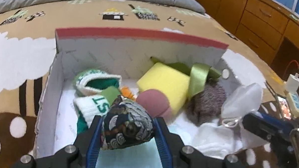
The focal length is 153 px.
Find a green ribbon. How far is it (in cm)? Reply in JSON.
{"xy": [199, 78], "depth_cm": 18.0}
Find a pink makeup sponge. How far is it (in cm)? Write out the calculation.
Position in the image: (154, 102)
Opposite edges: (143, 91), (168, 116)
Size in pixels = sqrt((168 - 143)**2 + (116 - 91)**2) = 35 px
True size ~ 3.9 cm
Depth = focal length * true size / size in pixels = 153 * 3.9 / 35 = 17.0 cm
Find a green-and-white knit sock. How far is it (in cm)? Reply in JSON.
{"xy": [90, 107], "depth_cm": 12.9}
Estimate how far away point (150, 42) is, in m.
0.209
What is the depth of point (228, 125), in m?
0.127
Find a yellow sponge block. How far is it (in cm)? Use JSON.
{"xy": [164, 82], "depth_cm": 20.3}
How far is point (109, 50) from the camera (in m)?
0.209
